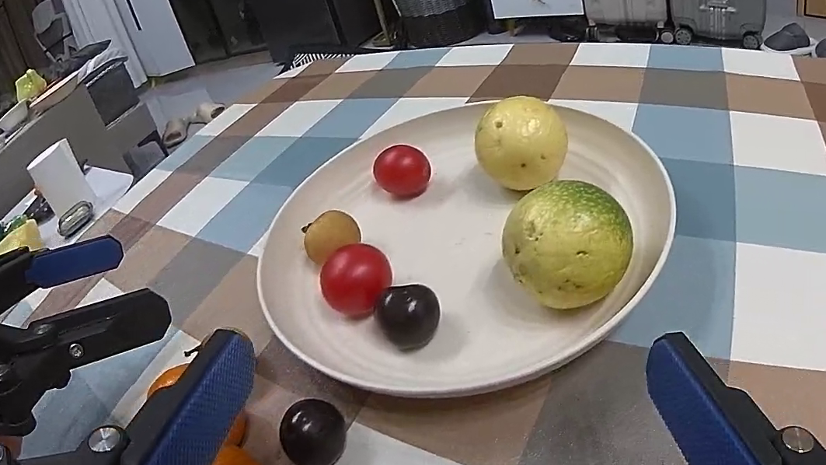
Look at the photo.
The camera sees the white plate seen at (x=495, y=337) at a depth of 19.5 centimetres.
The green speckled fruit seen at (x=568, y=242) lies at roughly 16.7 centimetres from the camera.
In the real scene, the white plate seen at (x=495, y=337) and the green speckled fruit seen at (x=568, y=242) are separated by 5.6 centimetres, point to point.
